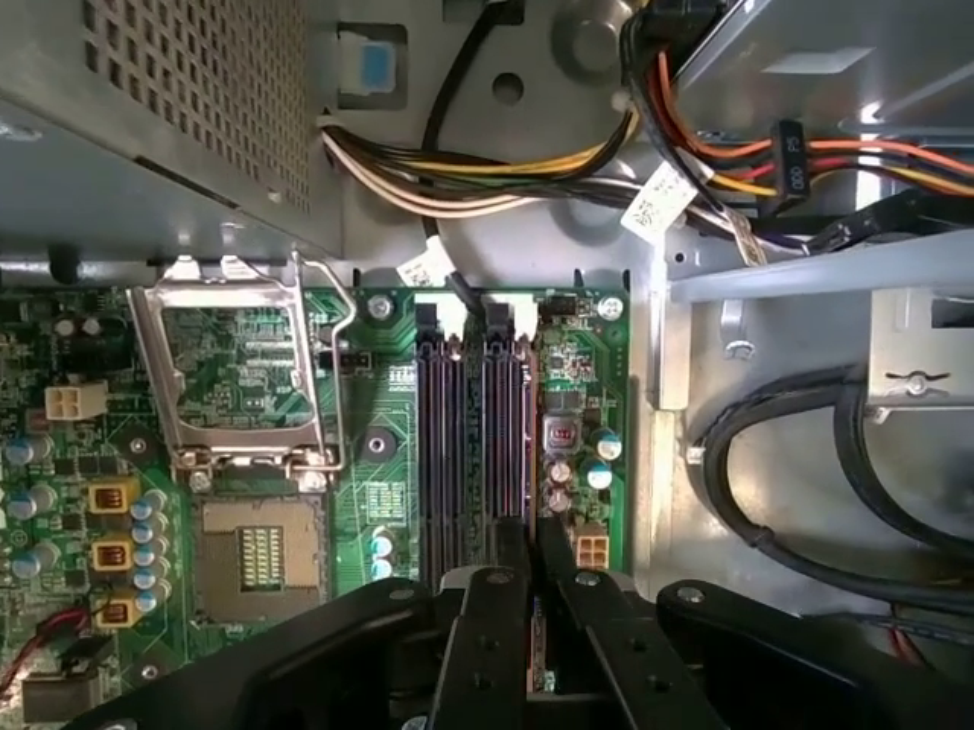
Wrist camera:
Q1. I need the width of the open processor socket seen at (256,552). Report lengths in mm.
A1. 41 mm.

Q2. Which is the more distant of the perforated steel power supply seen at (154,107) and the open processor socket seen at (256,552)?
A2. The open processor socket.

